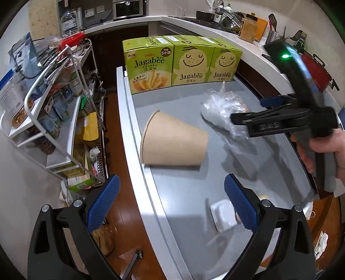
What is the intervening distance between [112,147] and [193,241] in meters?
1.010

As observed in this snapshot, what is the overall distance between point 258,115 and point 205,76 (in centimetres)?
23.6

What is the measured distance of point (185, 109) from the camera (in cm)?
27.8

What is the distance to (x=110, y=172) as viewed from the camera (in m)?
0.903

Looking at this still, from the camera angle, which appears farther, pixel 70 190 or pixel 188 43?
pixel 70 190

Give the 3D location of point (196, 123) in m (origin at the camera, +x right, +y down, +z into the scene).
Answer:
(0.051, -0.036, 0.261)

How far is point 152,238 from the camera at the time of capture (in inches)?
5.28

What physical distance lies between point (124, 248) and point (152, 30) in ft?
5.761

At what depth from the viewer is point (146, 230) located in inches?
5.50

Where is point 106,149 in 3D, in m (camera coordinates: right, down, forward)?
(-0.527, 0.074, 0.995)

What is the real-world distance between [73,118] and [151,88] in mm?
506

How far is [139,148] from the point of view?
22.2cm

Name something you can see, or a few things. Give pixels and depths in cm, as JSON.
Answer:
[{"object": "tipped paper cup", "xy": [172, 140], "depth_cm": 17.7}]

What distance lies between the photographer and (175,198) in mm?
183

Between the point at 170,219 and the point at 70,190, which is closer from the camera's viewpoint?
the point at 170,219

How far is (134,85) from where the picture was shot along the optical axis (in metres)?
0.279

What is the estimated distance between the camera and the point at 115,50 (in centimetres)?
96.0
